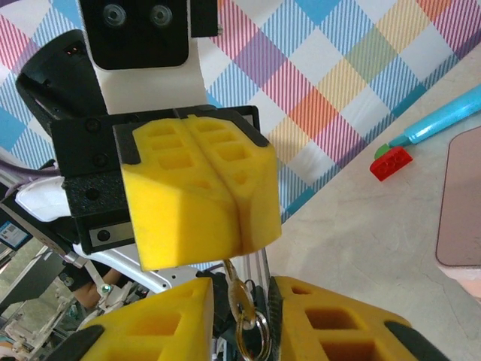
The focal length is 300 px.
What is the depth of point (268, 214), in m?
0.086
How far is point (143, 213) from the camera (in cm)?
8.4
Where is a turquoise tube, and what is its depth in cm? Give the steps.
Location: (443, 120)
Opposite edges: (433, 112), (443, 129)
Size in pixels = √((443 − 433)² + (129 − 112)²) = 20 px
True size ≈ 3.2 cm
Distance = focal length × true size ÷ size in pixels = 300 × 3.2 ÷ 20 = 48.0 cm
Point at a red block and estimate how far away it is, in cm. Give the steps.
Location: (391, 161)
Opposite edges: (384, 153), (396, 171)
Size in pixels = √((396 − 384)² + (171 − 153)²) = 22 px
True size ≈ 3.9 cm
Distance = focal length × true size ÷ size in pixels = 300 × 3.9 ÷ 22 = 53.2 cm
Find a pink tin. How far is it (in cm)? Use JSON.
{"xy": [460, 199], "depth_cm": 28.0}
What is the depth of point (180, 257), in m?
0.083
